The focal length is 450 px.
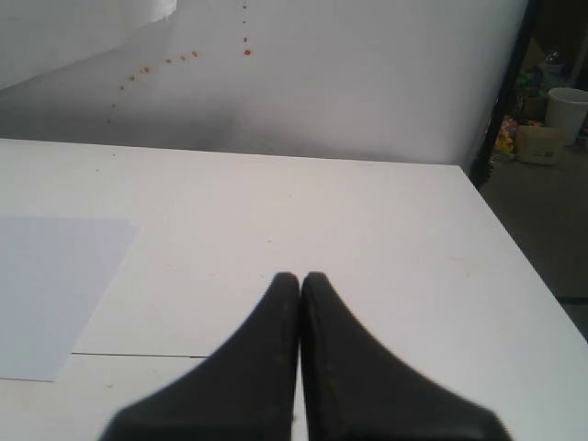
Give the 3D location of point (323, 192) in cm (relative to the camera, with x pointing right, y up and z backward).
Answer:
(4.2, 1.3, -62.6)

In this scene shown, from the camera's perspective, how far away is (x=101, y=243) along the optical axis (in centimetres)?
49.0

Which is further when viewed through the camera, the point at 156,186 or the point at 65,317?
the point at 156,186

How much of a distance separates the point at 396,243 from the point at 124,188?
0.352 m

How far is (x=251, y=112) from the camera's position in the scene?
74.9cm

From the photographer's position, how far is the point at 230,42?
2.273 feet

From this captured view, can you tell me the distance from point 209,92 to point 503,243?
48.5cm

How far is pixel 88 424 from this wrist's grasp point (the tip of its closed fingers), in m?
0.269

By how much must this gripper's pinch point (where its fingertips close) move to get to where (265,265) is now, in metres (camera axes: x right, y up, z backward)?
(-0.031, -0.034, -0.357)

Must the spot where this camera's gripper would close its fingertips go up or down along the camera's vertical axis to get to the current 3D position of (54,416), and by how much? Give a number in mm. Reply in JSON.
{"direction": "down", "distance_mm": 116}

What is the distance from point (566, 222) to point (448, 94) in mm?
1725

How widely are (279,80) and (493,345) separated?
0.492 meters

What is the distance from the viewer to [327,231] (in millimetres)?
543

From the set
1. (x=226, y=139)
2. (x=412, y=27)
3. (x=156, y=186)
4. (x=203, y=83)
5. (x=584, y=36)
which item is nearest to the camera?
(x=156, y=186)

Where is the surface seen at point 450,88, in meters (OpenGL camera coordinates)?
(0.248, 0.179, -0.719)

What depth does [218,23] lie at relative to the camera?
67.9 centimetres

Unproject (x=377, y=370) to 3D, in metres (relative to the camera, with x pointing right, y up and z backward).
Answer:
(0.013, -0.026, -0.070)

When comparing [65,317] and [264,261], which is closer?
[65,317]

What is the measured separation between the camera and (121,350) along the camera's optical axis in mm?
371

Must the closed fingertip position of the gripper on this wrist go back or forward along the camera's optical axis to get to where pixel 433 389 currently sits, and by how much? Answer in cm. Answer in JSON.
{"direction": "back", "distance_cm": 5.6}

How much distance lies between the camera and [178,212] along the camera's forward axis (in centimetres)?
55.2

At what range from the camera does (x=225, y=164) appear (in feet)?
2.212

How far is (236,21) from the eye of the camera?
67.7 centimetres

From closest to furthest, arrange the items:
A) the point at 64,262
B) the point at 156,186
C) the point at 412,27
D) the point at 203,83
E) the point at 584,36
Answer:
1. the point at 64,262
2. the point at 156,186
3. the point at 412,27
4. the point at 203,83
5. the point at 584,36

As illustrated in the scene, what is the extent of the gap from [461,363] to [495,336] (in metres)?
0.053

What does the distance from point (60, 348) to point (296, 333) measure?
0.344 metres

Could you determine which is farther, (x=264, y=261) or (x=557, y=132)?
(x=557, y=132)
